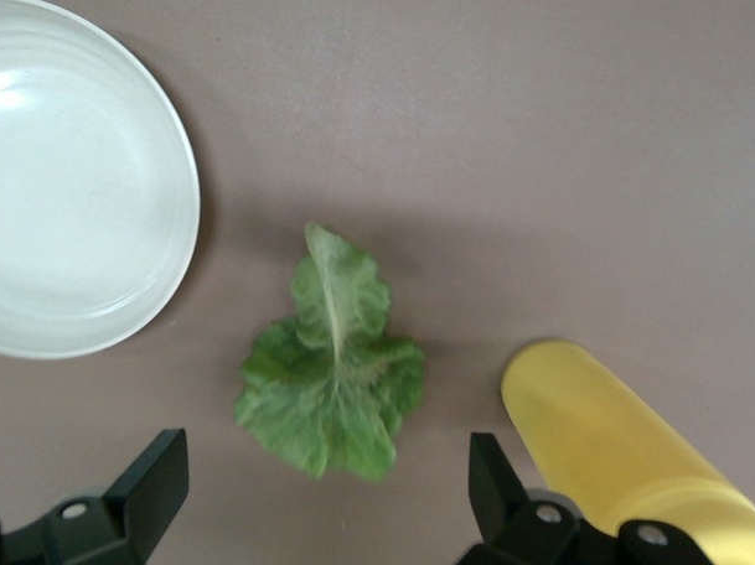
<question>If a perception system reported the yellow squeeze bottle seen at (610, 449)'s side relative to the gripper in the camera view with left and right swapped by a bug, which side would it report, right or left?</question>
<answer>Left.</answer>
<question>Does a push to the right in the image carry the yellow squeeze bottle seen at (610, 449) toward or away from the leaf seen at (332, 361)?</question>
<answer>Away from.</answer>
